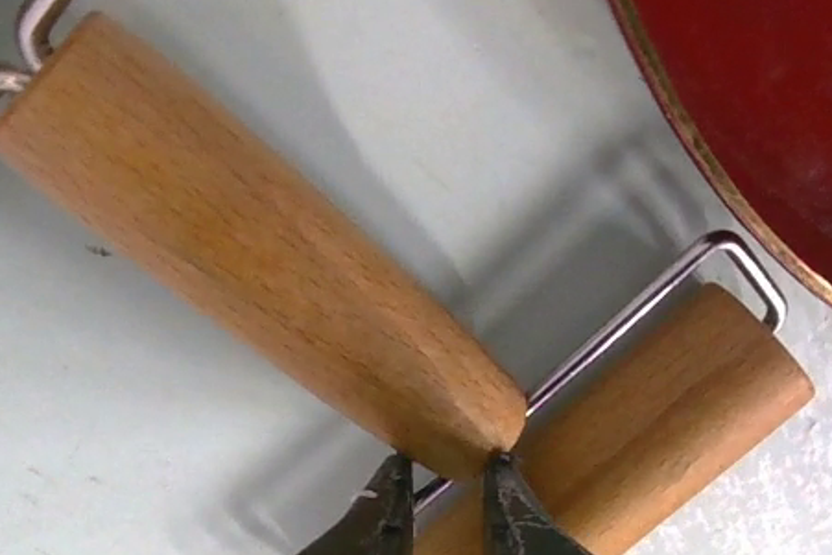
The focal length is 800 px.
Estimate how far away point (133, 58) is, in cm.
10.0
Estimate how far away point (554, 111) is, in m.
0.138
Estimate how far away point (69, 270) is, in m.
0.132
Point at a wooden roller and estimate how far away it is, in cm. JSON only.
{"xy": [113, 133], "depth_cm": 9.9}
